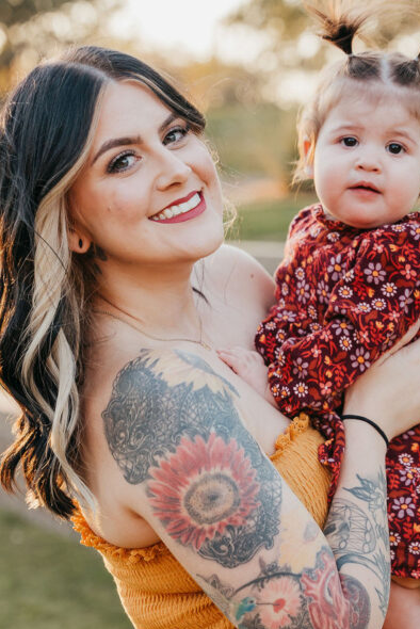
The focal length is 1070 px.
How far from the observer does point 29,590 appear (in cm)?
579

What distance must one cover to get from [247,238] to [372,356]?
11368 mm

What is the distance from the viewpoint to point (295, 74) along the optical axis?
23.7 meters

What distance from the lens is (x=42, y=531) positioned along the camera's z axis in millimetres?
6599

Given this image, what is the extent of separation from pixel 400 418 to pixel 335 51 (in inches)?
44.6

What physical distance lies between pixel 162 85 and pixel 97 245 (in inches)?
12.0

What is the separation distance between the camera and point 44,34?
5035 cm

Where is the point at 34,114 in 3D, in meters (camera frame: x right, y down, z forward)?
(-0.29, -0.33, 1.80)

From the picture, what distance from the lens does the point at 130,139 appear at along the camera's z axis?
5.90 feet

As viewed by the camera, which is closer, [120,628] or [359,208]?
[359,208]

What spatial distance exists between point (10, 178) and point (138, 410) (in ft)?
1.53

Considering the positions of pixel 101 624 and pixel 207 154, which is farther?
pixel 101 624

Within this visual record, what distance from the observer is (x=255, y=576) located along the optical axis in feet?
5.26

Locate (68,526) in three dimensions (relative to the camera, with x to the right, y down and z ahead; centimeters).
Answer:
(-82, 123, 619)

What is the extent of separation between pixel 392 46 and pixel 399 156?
0.36 metres

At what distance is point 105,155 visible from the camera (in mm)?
1779

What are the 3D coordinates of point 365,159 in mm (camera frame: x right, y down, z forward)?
(310, -309, 2142)

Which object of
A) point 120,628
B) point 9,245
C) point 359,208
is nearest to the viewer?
point 9,245

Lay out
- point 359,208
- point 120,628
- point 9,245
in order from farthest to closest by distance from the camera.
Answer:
point 120,628, point 359,208, point 9,245

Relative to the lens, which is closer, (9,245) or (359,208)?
(9,245)

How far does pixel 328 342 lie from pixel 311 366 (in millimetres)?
55

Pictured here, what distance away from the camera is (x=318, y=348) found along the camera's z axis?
6.39ft

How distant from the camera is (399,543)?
75.5 inches
